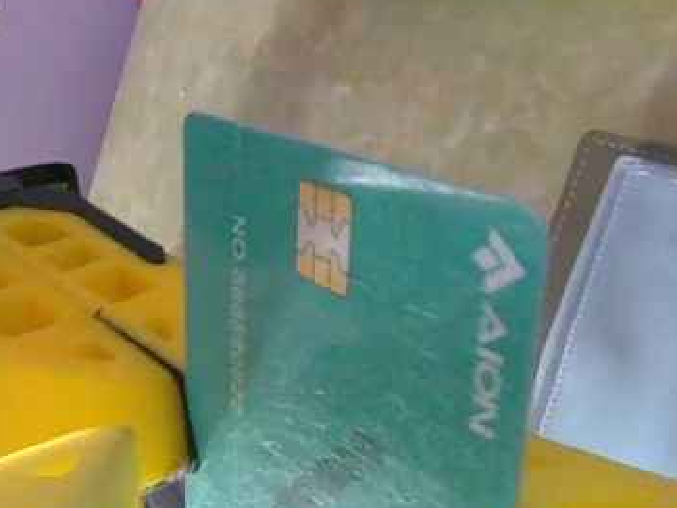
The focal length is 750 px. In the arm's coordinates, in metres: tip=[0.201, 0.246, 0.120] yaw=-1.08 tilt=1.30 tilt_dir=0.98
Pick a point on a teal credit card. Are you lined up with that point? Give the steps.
Teal credit card: pixel (366, 293)
Where the gripper would land if lowered vertically: (288, 458)
Gap right in the image ~ 0.030 m
Gap up in the image ~ 0.009 m
Image right, in the arm's axes = (cos(yaw), sin(yaw)) = (cos(-1.08), sin(-1.08)) = (0.471, -0.882)
Image up, in the arm's axes = (-sin(yaw), cos(yaw)) = (0.882, 0.471)
Move = gap right * image right + gap up * image up = 0.030 * (0.471, -0.882) + 0.009 * (0.882, 0.471) = (0.022, -0.022) m
New position = tip + move = (0.201, 0.246) + (0.022, -0.022) = (0.223, 0.224) m
Distance to move = sqrt(0.022**2 + (-0.022)**2) = 0.031 m
Lined up (within 0.02 m)? 0.031 >= 0.02, so no
